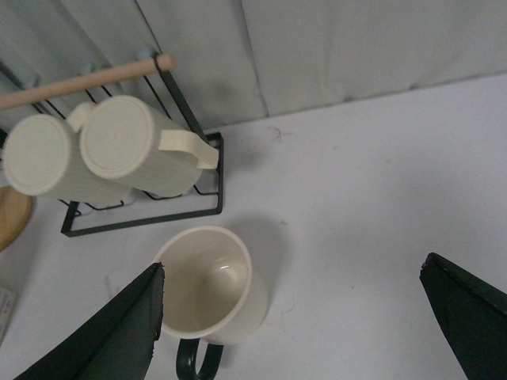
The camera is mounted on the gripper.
end effector tip to the small white mug at pixel 44,165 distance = 10 inches
left or right from the gripper to the cup at pixel 215,293 = Left
camera-to-cup at pixel 215,293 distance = 13 inches
EE-frame vertical error the cup at pixel 215,293 = Down by 8 inches
